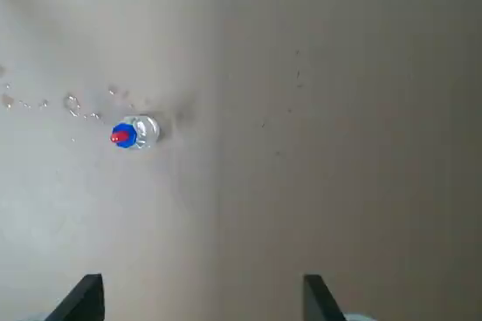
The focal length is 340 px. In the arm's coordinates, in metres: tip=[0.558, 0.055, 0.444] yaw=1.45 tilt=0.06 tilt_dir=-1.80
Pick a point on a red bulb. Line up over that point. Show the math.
Red bulb: pixel (121, 136)
Spot straight below the gripper: (235, 163)
Gap right in the image ≈ -0.157 m
Gap up in the image ≈ 0.054 m
Image right, in the arm's axes = (cos(yaw), sin(yaw)) = (cos(1.45), sin(1.45)) = (0.121, 0.993)
Image up, in the arm's axes = (-sin(yaw), cos(yaw)) = (-0.993, 0.121)
Move = gap right × image right + gap up × image up = -0.157 × (0.121, 0.993) + 0.054 × (-0.993, 0.121) = (-0.073, -0.149) m
Goal = tip + move = (0.558, 0.055) + (-0.073, -0.149) = (0.485, -0.094) m
Distance to move = √((-0.073)² + (-0.149)²) = 0.166 m
Lined up before the move (within 0.02 m)? 0.166 ≥ 0.02, so no
